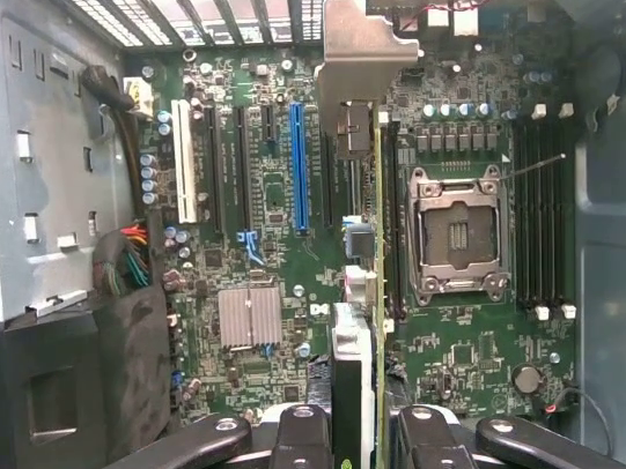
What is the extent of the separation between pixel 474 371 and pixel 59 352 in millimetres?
279

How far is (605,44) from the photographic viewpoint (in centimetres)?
29.0

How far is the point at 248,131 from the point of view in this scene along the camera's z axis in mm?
332

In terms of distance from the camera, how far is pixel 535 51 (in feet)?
1.079

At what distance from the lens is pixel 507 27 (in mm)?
327

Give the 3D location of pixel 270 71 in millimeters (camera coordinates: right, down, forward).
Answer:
(-31, -118, 331)

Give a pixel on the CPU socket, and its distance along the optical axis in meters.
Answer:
(459, 235), 0.335 meters

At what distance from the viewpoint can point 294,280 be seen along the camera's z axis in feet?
1.113

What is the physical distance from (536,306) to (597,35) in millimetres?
193

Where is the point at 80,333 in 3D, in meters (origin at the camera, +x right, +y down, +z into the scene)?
(-0.109, 0.047, 0.217)

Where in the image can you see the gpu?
(360, 339)

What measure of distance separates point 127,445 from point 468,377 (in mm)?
239

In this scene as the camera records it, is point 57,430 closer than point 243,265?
Yes

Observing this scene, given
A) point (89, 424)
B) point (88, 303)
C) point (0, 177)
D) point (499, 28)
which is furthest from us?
point (499, 28)

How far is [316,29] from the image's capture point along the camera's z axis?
30.0 centimetres

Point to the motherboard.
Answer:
(449, 356)

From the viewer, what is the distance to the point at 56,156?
244 mm

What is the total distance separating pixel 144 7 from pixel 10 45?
78 mm

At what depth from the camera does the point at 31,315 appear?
211 millimetres

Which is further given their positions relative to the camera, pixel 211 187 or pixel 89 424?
pixel 211 187

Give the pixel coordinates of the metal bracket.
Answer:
(350, 49)
